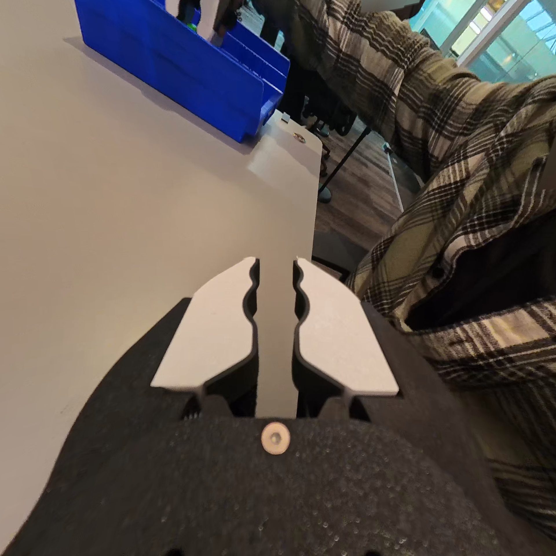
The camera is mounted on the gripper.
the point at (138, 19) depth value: 31.1 centimeters
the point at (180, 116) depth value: 37.3 centimeters
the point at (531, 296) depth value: 21.6 centimeters
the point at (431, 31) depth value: 367.7 centimeters
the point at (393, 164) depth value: 359.9 centimeters
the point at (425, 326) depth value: 29.5 centimeters
